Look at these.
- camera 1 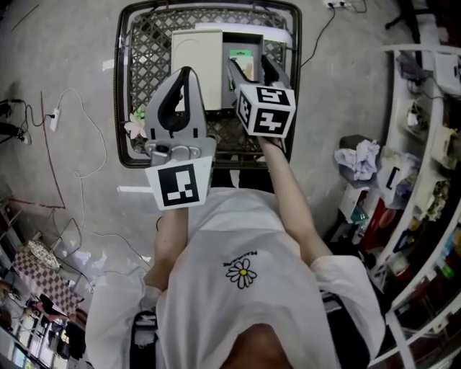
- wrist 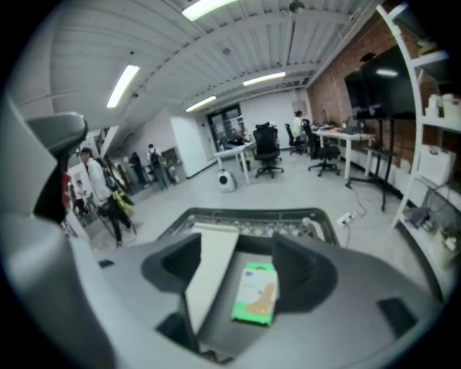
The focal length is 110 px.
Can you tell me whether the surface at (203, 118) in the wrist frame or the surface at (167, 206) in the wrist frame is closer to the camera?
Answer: The surface at (167, 206) in the wrist frame
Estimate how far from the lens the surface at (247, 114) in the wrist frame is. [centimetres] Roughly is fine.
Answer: About 440 centimeters
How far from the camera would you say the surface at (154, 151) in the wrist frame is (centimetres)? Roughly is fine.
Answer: About 286 centimeters
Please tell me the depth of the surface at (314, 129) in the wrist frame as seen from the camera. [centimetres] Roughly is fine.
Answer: About 258 centimeters
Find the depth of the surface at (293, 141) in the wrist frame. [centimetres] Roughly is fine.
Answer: About 357 centimeters
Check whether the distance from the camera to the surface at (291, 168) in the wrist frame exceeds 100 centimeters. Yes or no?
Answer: Yes
